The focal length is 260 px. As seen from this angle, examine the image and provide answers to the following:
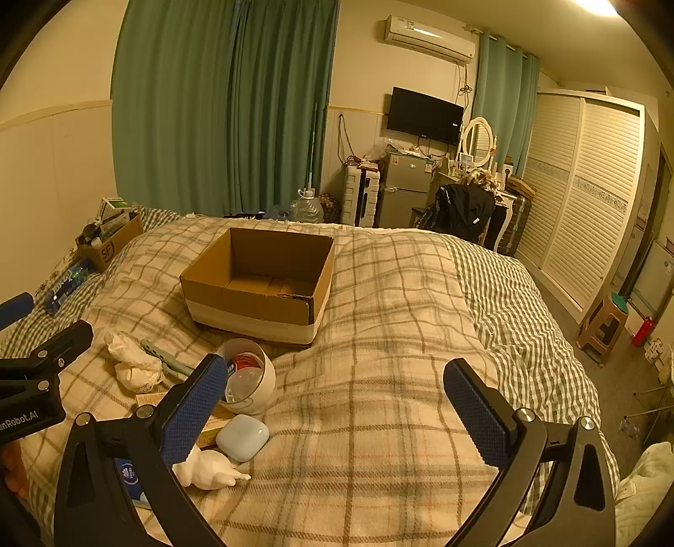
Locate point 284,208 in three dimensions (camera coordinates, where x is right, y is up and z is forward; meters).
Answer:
(-0.474, 0.668, 2.250)

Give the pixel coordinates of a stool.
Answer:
[605,326]

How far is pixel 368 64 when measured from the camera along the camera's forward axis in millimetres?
1715

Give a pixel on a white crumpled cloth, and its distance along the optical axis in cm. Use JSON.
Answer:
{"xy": [130, 361], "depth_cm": 21.1}

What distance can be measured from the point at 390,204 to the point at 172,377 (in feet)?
6.80

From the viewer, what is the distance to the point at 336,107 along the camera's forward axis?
6.422 feet

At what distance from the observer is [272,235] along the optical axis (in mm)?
482

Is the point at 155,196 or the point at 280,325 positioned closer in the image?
the point at 280,325

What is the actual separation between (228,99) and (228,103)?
0.116 ft

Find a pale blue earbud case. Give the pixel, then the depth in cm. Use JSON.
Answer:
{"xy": [242, 438], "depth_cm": 19.5}

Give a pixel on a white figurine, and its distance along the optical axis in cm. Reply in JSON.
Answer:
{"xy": [210, 468], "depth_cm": 15.1}

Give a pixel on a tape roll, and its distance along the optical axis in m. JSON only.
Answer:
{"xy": [249, 376], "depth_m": 0.252}

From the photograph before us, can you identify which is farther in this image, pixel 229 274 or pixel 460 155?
pixel 460 155

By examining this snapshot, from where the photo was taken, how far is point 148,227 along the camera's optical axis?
2.291 feet

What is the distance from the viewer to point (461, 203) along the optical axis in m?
1.35

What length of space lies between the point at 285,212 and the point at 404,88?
5.273ft

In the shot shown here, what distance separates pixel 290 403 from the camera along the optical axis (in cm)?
23.7

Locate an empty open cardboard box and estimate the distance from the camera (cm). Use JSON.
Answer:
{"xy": [259, 284], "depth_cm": 51.2}

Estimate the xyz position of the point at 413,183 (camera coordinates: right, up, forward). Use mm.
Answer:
(635, 823, 1991)

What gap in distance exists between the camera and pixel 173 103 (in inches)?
40.21

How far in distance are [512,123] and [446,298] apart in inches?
108.75

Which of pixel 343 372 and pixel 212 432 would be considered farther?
pixel 343 372

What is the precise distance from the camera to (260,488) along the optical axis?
15.6cm
